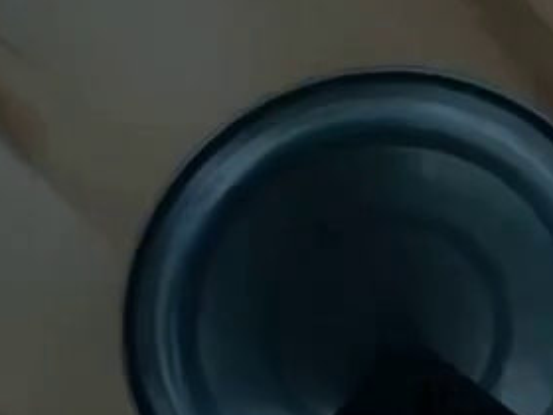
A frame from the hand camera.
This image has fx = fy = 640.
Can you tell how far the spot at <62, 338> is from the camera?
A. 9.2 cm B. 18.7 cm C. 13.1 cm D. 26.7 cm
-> C
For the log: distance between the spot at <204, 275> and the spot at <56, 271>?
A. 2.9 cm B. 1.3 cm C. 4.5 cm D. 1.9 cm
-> A
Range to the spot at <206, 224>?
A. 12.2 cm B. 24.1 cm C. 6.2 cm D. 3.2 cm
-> A
